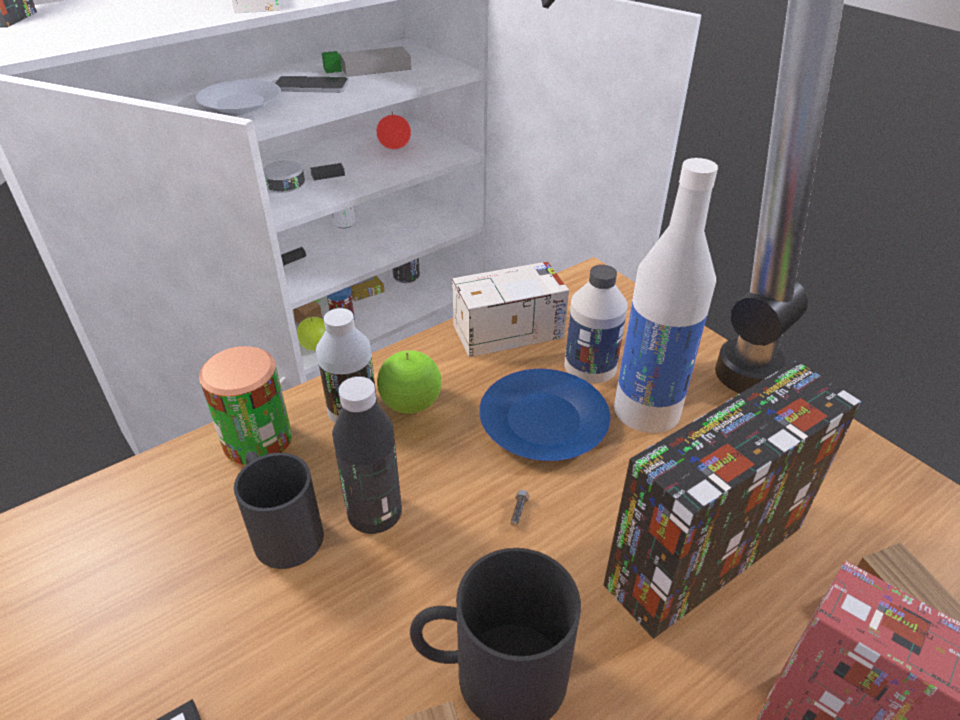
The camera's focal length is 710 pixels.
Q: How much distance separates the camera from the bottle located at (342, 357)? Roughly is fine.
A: 742 mm from the camera.
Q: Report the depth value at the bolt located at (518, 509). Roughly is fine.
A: Looks like 704 mm.
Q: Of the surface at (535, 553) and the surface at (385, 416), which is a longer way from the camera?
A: The surface at (385, 416).
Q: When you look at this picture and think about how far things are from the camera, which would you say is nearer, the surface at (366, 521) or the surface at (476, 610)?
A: The surface at (476, 610) is nearer the lens.
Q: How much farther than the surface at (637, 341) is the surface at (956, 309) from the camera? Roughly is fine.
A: Approximately 1394 mm.
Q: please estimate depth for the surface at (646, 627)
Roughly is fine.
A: Depth: 613 mm.
